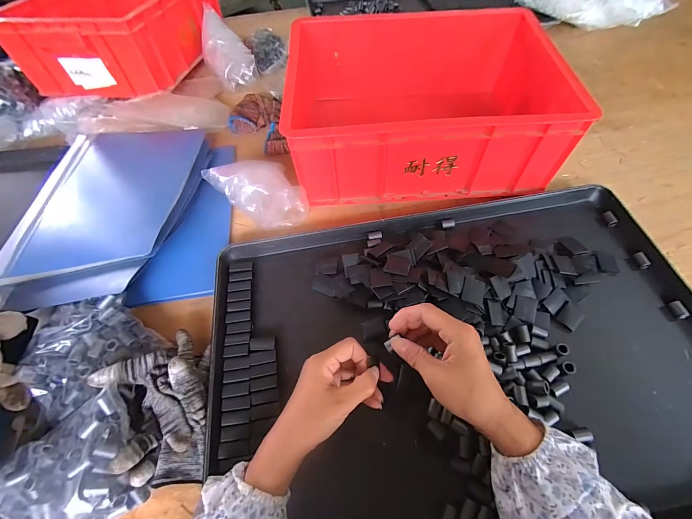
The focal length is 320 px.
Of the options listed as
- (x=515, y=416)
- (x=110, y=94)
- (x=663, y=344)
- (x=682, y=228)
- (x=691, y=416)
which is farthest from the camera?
(x=110, y=94)

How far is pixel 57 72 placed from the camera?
67.1 cm

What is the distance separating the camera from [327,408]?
0.304m

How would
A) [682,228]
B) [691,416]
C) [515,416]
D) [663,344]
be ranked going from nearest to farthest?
[515,416] → [691,416] → [663,344] → [682,228]

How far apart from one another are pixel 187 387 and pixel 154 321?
0.126 m

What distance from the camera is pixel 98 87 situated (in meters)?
0.698

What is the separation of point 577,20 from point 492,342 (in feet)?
2.814

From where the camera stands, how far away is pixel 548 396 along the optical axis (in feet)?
1.138

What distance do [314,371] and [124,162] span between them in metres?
0.505

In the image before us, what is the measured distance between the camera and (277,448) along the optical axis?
290mm

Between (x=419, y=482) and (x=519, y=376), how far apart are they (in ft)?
0.516

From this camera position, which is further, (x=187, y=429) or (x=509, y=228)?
(x=509, y=228)

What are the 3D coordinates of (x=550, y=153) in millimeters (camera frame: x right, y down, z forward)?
(289, -150, 444)

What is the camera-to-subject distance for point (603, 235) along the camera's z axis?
0.462m

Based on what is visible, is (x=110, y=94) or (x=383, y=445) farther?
(x=110, y=94)

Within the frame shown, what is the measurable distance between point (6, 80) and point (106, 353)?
0.683m

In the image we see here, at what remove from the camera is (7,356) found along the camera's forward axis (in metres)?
0.362

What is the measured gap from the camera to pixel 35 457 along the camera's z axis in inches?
12.76

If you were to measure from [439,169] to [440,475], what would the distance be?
0.380 meters

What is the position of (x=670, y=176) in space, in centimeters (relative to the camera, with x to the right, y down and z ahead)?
(53.2, -13.5, 51.1)

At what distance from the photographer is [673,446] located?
0.331 m

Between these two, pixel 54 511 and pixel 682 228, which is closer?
pixel 54 511

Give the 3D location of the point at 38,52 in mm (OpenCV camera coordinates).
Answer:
(-595, -401, 640)
